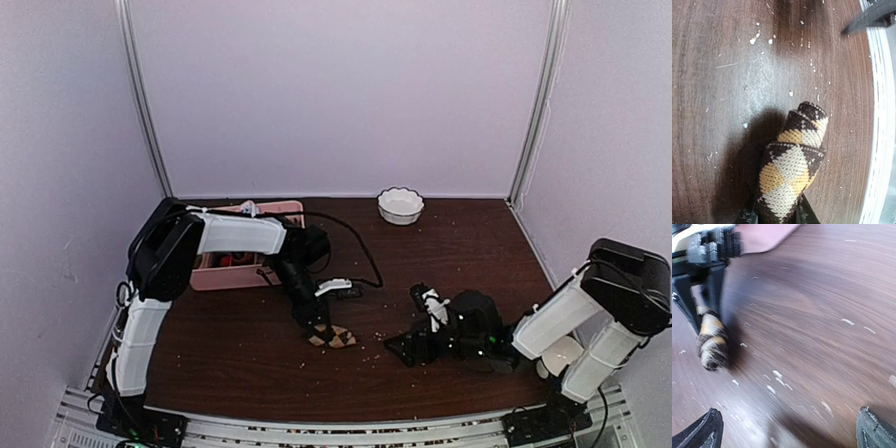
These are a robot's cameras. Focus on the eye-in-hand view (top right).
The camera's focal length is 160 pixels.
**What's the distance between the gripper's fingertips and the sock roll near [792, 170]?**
~1.5 in

